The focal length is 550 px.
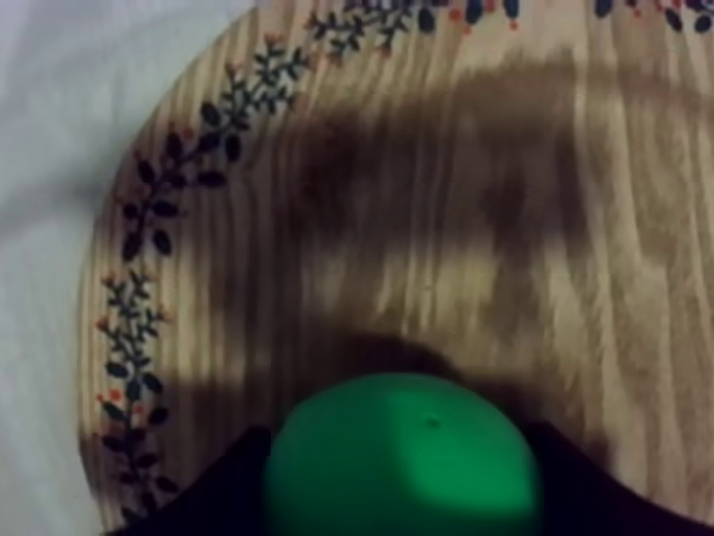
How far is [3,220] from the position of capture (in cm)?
17.6

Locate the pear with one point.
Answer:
(398, 459)

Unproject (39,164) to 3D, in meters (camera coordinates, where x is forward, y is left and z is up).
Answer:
(0.172, 0.114, 0.037)

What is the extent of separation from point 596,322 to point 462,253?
46 mm

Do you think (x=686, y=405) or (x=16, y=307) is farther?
(x=16, y=307)

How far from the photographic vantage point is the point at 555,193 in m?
0.15

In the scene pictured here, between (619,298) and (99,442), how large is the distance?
176 mm

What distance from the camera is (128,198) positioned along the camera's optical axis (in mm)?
162

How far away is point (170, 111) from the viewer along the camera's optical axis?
0.16 metres

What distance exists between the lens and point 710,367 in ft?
0.49

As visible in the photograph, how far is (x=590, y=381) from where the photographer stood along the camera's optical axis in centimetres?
15.5

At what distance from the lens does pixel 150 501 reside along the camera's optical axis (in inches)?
6.60

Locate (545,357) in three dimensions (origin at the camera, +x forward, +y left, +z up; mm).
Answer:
(156, -56, -26)

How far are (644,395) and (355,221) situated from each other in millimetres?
105

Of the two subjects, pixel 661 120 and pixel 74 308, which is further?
pixel 74 308

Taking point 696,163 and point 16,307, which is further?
point 16,307

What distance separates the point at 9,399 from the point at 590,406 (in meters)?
0.21

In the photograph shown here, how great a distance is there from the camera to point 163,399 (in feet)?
0.54
